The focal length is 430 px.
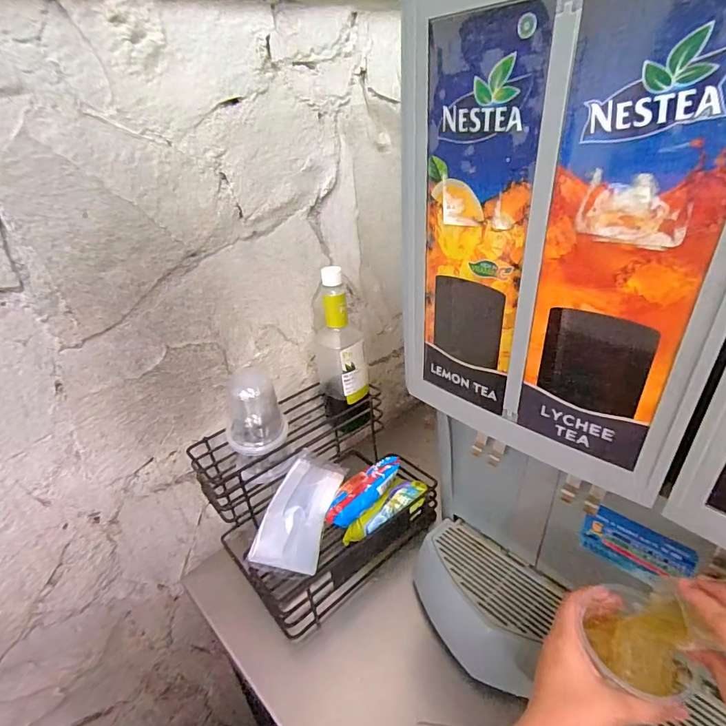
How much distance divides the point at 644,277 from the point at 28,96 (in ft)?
1.754

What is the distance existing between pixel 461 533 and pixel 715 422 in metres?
0.425

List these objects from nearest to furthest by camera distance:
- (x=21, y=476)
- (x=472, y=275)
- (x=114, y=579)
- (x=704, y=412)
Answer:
(x=704, y=412), (x=472, y=275), (x=21, y=476), (x=114, y=579)

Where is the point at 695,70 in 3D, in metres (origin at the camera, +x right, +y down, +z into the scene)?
(0.161, -0.142, 0.207)

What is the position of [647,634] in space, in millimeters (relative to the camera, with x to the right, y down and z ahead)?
(229, 218, 344)

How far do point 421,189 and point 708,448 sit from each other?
0.892 ft

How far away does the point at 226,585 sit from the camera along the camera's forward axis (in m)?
0.706

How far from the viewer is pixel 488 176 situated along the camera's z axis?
0.300m

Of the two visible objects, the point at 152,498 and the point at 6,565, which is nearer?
the point at 6,565

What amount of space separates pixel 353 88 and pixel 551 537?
2.195ft

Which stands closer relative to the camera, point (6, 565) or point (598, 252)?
point (598, 252)

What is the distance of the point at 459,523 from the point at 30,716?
65.2cm

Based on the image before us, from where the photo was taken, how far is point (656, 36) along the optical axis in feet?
0.691

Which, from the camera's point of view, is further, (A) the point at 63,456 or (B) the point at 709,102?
(A) the point at 63,456

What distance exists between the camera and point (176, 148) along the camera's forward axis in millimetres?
489

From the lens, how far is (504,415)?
14.68 inches

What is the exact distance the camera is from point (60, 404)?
0.514 metres

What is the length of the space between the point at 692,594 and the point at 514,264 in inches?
10.60

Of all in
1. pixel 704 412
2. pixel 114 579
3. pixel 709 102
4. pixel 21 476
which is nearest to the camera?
pixel 709 102

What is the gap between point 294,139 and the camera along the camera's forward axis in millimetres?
583

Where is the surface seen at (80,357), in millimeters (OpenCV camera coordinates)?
(-336, -6, 508)

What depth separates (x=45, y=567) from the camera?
54.5cm

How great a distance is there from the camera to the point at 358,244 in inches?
28.64
